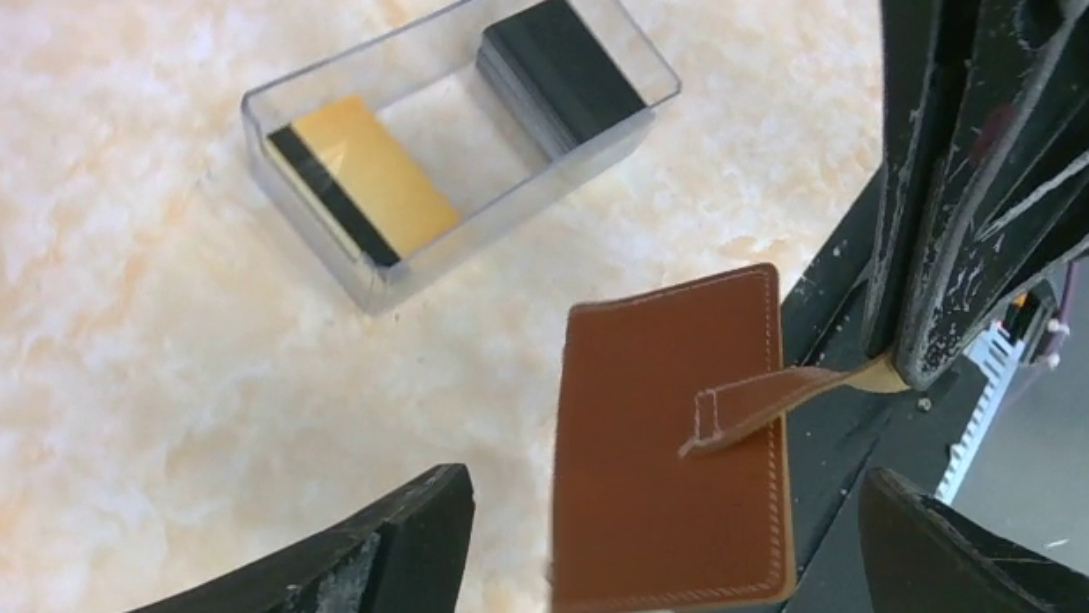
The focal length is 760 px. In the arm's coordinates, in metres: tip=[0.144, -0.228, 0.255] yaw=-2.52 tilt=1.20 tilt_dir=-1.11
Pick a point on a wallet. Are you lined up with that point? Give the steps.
Wallet: at (681, 391)
Where the gripper would land if lowered straight down: (555, 533)
Offset right in the picture ~ 0.031 m
Offset up in the picture ~ 0.040 m
Picture right, in the arm's axes = (cos(yaw), sin(yaw)) = (cos(-2.52), sin(-2.52)) = (-0.813, -0.582)
Picture up, in the arm's axes = (-sin(yaw), cos(yaw)) = (0.582, -0.813)
Move = offset right * picture right + offset up * picture up = 0.031 * (-0.813, -0.582) + 0.040 * (0.582, -0.813) = (-0.002, -0.051) m
Goal = tip + move = (0.144, -0.228) + (-0.002, -0.051) = (0.142, -0.279) m
Distance to move = sqrt((-0.002)**2 + (-0.051)**2) = 0.051 m
Lined up (within 0.02 m)? 0.051 >= 0.02, so no
